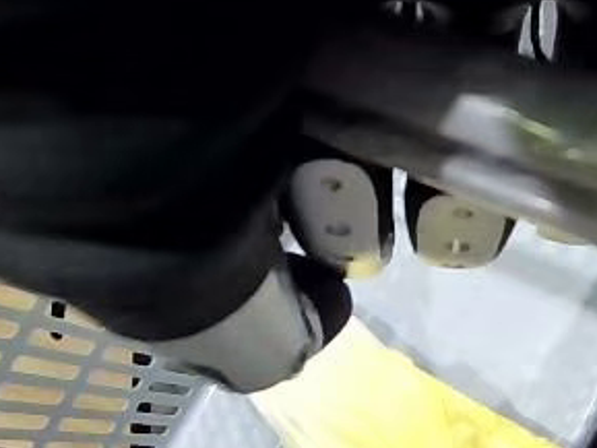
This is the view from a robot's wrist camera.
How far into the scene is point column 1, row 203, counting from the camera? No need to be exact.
Point column 1, row 203 sits about 64mm away.

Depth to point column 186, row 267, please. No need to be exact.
That's 77mm.

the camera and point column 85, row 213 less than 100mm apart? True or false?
True

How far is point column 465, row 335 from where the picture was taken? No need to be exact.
329mm.

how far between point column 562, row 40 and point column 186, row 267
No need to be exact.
~57mm

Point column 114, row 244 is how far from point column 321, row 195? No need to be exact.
Straight line: 36mm.

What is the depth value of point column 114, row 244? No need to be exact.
The depth is 72mm.

